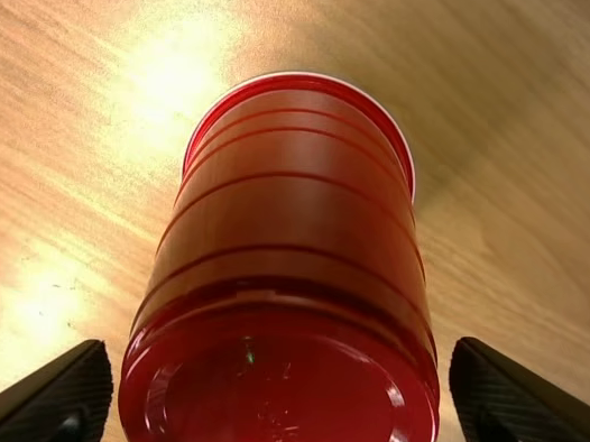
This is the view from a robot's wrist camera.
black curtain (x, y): black curtain not visible
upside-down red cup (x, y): 283,285
